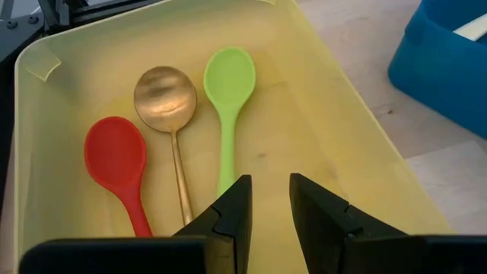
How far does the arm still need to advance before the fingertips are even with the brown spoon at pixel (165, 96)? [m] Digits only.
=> 0.095
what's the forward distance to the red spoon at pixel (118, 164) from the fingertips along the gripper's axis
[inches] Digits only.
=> 2.3
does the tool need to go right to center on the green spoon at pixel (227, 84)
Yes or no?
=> no
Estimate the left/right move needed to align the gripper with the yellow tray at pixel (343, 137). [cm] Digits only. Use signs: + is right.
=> +6.4
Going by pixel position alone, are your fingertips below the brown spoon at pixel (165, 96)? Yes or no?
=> yes
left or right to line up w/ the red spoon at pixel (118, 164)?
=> left
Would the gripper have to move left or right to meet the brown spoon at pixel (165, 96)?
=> left
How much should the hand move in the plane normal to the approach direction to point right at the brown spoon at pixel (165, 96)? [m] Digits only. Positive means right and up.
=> (-0.073, +0.022)
